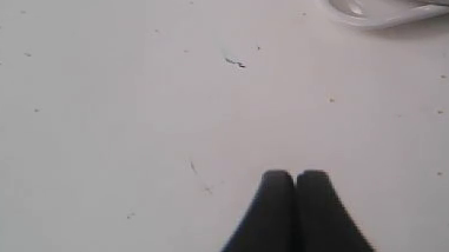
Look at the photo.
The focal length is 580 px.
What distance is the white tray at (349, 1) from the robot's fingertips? 24.5 cm.
